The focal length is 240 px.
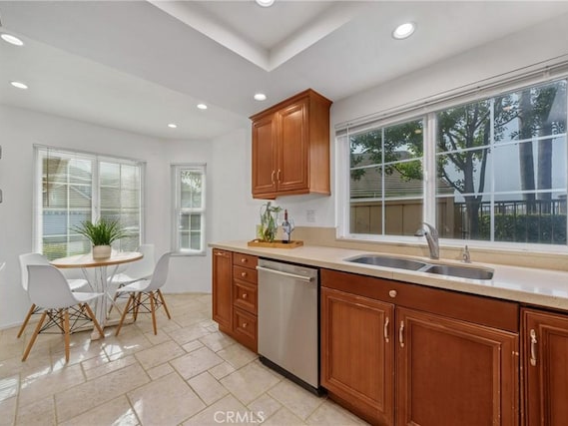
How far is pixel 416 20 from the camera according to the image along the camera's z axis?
141 centimetres

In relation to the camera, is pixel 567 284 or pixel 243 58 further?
pixel 243 58

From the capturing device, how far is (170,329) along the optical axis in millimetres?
2689

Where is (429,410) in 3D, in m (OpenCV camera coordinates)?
(0.73, 1.00, 1.22)

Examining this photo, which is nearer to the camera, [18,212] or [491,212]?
[491,212]

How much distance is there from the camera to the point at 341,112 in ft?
7.82

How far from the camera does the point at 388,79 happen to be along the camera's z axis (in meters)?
2.02

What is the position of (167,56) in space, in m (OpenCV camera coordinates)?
(-0.82, -1.11, 1.74)

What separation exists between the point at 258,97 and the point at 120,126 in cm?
232

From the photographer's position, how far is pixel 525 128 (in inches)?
61.1

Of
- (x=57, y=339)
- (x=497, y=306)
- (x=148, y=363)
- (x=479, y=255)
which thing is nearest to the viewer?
(x=497, y=306)

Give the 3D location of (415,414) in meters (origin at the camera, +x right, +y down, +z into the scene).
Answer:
(0.69, 1.05, 1.27)

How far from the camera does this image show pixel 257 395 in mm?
1709

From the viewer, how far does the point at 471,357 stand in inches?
43.5

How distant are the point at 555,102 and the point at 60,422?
355 cm

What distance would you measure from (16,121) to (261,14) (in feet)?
10.6

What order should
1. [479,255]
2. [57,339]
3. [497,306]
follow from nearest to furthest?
[497,306] → [479,255] → [57,339]

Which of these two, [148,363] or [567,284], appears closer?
[567,284]

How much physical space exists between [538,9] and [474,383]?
2.00m

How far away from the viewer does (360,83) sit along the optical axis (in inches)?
82.0

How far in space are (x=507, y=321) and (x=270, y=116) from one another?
2408 mm

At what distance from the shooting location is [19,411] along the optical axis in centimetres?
158

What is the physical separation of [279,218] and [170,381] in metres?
1.80
